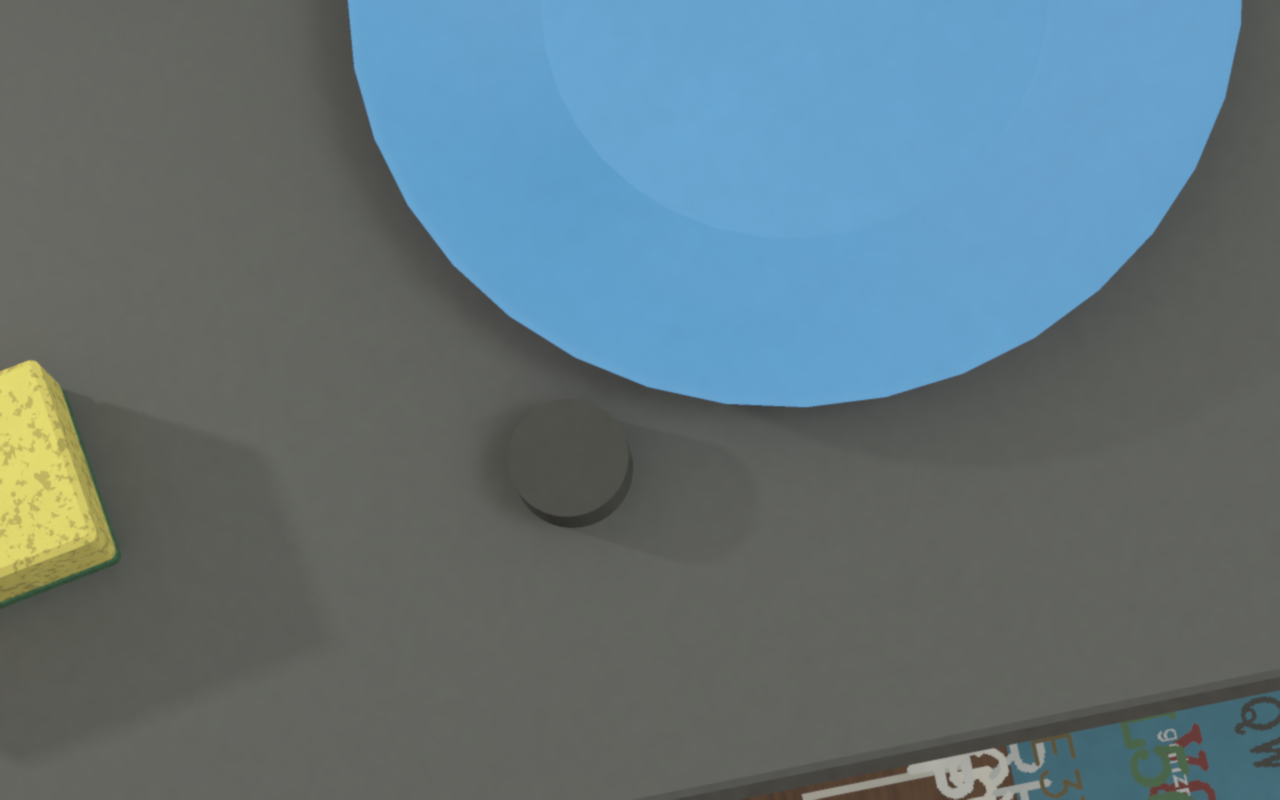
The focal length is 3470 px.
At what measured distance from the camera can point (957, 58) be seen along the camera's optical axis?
1.018 m

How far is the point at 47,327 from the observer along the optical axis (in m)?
1.026

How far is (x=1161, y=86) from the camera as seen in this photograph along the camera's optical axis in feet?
3.275

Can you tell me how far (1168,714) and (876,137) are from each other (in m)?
0.689

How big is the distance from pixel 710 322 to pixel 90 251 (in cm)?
18.8

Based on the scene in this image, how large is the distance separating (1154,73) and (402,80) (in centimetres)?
21.8

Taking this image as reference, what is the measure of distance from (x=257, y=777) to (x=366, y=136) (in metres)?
0.193

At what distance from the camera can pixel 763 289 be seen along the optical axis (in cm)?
100.0

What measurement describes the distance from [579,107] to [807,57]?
69mm

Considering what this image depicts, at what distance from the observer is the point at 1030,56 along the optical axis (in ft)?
3.334

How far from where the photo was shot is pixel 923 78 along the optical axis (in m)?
1.017

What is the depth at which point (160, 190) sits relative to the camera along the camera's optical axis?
3.390 feet

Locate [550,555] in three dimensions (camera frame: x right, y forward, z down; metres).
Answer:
(-0.026, 0.996, 0.045)

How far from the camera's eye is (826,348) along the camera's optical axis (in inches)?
38.86

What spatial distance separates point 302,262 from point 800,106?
0.504 feet

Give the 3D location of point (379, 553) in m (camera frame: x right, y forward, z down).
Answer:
(-0.075, 1.000, 0.044)

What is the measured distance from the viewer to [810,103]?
1.018 m

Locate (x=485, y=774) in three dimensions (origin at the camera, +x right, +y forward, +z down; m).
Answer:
(-0.044, 0.982, 0.106)
